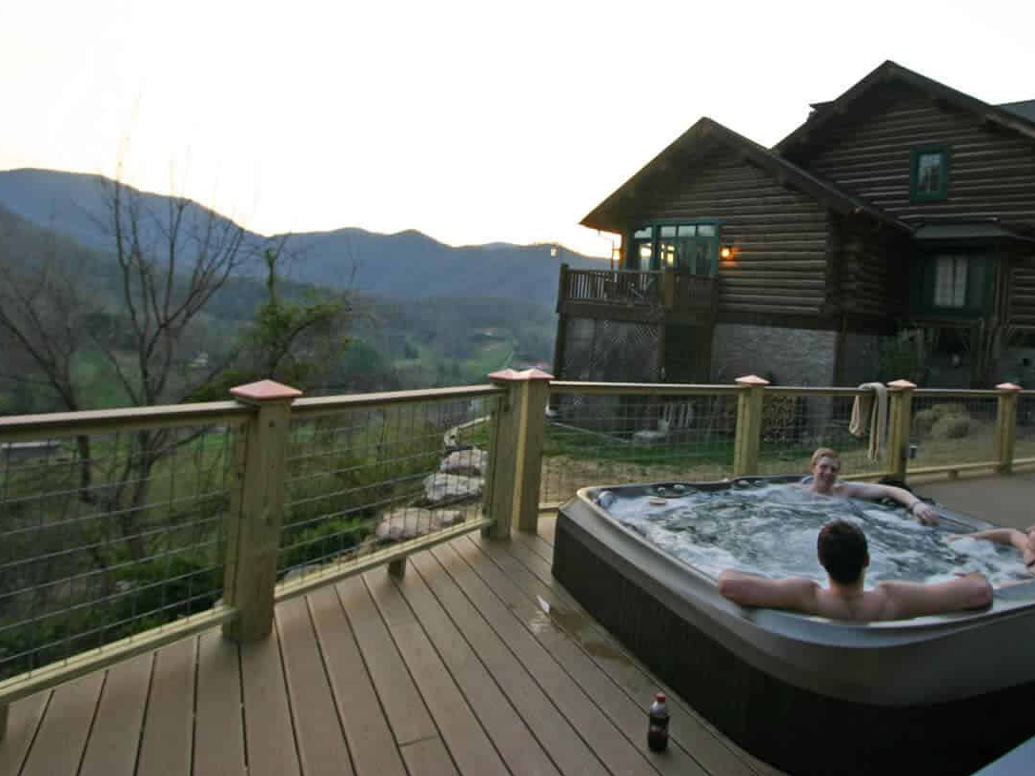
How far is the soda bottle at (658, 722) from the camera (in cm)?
226.4
